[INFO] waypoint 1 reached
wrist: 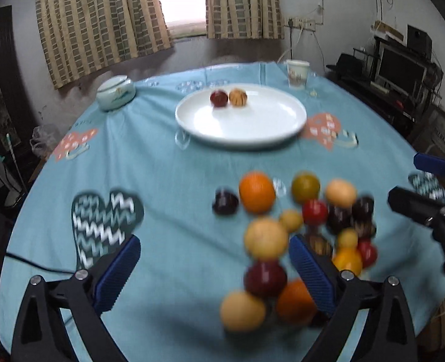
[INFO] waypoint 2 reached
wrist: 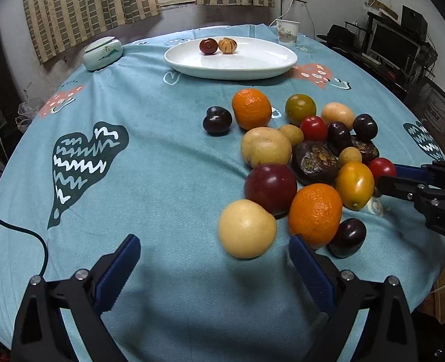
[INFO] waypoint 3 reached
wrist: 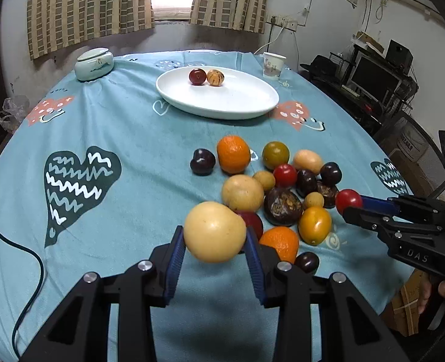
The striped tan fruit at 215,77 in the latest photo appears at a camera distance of 15.0 in.
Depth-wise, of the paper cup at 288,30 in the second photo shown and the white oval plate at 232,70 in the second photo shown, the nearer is the white oval plate.
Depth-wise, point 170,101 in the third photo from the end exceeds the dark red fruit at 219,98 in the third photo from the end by 3.2 in.
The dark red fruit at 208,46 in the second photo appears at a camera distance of 12.8 in.
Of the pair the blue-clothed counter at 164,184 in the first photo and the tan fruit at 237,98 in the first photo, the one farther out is the tan fruit.
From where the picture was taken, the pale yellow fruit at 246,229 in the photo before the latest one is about 4.3 in away.
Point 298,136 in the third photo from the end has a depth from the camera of 12.6 in.
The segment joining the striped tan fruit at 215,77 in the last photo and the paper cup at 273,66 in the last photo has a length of 9.0 in.
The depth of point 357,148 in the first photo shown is 11.3 in.
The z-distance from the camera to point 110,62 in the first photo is 31.1 in.
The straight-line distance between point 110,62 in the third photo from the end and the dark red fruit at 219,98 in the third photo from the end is 36.1 in.
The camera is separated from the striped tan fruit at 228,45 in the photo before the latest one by 12.8 in.
